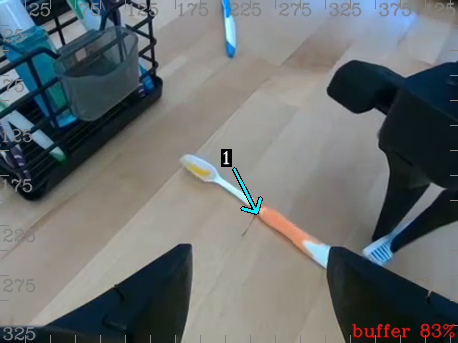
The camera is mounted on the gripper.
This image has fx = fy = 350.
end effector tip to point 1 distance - 164mm
